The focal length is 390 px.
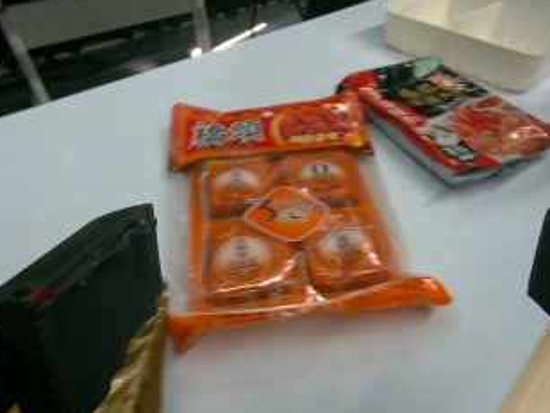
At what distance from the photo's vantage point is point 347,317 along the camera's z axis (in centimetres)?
24.3

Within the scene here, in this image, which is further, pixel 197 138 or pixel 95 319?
pixel 197 138

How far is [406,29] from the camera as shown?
510 mm

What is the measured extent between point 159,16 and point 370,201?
1773 mm

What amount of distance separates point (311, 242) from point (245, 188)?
0.245 feet

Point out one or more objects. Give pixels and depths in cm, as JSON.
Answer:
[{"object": "sachet", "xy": [272, 129], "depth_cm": 38.1}, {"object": "orange multi-pack", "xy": [295, 236], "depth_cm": 26.2}]

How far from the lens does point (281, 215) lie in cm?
27.9

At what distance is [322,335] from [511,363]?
0.113 metres

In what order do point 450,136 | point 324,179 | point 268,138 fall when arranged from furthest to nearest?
point 268,138 → point 450,136 → point 324,179

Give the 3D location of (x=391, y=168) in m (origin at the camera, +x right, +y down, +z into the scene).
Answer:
(0.108, -0.035, 0.350)

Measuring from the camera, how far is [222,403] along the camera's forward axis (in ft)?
0.688

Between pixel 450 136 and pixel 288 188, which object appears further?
pixel 450 136

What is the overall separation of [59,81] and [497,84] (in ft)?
6.300

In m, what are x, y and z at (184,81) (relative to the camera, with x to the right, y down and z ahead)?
(-0.109, -0.153, 0.485)

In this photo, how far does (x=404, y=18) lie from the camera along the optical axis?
19.77 inches

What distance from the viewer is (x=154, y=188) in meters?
0.340

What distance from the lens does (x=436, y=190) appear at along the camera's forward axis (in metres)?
0.326

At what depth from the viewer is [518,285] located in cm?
25.4
